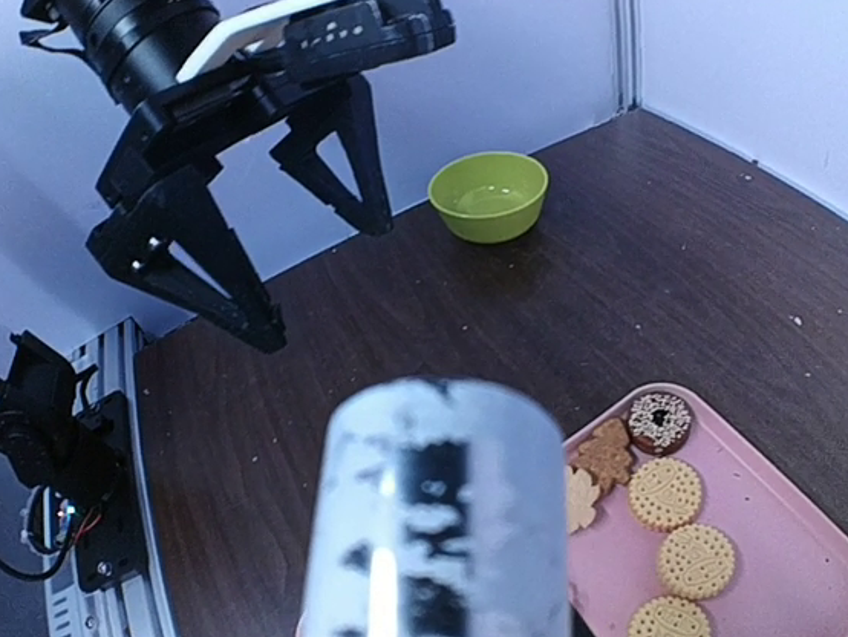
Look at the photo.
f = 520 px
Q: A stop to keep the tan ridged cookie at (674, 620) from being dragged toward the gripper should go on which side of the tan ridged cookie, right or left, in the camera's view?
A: Left.
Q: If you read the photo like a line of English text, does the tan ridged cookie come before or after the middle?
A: After.
